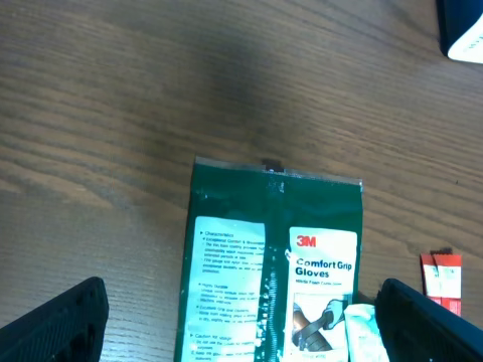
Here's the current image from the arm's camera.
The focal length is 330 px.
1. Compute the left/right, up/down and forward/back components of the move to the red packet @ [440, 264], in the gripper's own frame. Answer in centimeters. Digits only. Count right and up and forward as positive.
+16.9, -11.0, +14.3
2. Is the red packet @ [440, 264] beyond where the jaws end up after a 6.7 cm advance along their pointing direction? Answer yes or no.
yes
